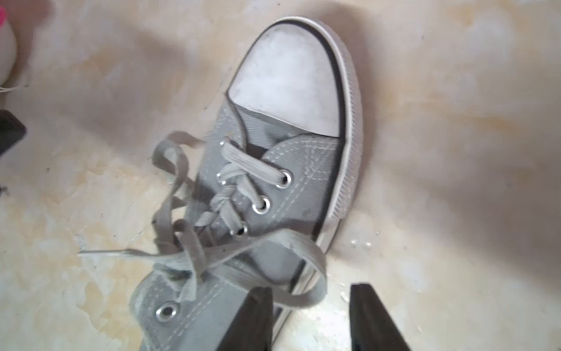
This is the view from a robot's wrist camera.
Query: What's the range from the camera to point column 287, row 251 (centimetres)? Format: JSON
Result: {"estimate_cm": 15.9}
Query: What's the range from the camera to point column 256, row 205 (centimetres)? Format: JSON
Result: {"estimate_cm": 15.9}
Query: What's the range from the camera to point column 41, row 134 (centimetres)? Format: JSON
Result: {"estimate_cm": 32.3}
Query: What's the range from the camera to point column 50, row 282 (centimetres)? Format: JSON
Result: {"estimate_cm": 30.4}
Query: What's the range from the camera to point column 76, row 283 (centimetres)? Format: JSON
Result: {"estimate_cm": 28.8}
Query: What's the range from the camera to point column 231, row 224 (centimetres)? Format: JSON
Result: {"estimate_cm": 15.9}
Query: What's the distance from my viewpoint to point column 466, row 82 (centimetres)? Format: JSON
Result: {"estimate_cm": 14.8}
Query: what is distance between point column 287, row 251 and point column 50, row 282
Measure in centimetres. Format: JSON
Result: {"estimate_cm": 26.3}
